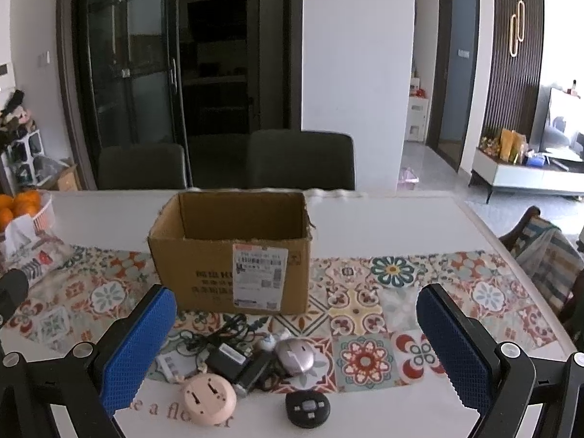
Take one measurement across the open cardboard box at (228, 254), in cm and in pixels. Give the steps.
Actual size ≈ 20.5 cm
Edges: (228, 312), (230, 191)
Size in pixels = √((230 - 228)² + (312 - 191)²) = 121 px
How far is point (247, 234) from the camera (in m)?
0.544
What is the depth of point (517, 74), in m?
2.055
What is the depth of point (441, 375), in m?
0.347
